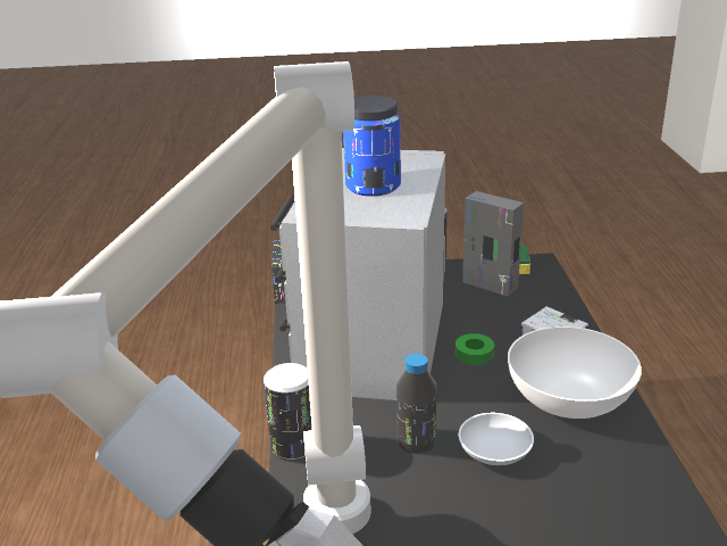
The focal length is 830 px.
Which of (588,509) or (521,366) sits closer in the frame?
(588,509)

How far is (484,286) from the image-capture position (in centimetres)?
155.5

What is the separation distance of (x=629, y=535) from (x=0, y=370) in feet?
2.583

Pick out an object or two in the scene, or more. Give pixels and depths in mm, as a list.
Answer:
- box (492, 242): 1504 mm
- bowl (495, 438): 1179 mm
- jar (374, 147): 1188 mm

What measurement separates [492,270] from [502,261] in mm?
32

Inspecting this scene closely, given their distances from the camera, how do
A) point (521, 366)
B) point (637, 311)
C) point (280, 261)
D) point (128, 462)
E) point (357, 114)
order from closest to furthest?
point (128, 462) → point (357, 114) → point (521, 366) → point (280, 261) → point (637, 311)

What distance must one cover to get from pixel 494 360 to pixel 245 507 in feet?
2.876

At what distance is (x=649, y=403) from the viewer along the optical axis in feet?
7.407

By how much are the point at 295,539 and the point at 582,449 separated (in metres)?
0.715

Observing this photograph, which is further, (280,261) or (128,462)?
(280,261)

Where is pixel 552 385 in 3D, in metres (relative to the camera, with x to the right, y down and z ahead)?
(0.292, 0.173, 1.286)

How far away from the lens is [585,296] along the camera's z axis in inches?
108.89

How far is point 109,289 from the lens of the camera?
1.863 ft

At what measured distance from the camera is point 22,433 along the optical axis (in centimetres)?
222.3

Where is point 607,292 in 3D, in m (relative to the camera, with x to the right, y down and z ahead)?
(0.813, 0.066, 2.781)

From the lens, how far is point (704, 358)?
2431 millimetres

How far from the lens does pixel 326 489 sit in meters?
1.016

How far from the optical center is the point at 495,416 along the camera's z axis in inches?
47.00
